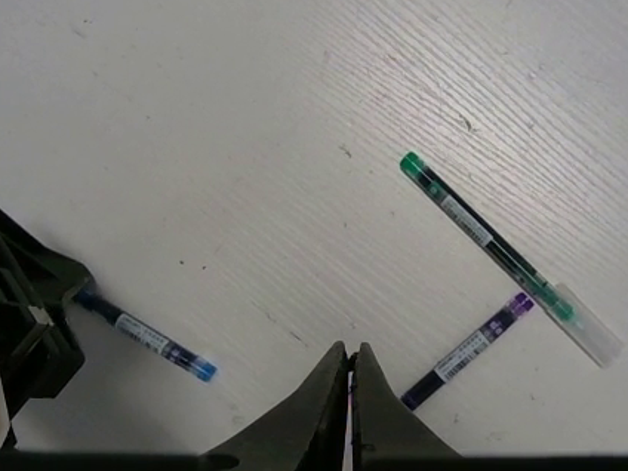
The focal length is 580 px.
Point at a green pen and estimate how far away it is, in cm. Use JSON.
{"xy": [568, 311], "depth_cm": 28.2}
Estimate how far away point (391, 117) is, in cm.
29.1
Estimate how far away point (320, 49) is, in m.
0.29
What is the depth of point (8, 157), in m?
0.32
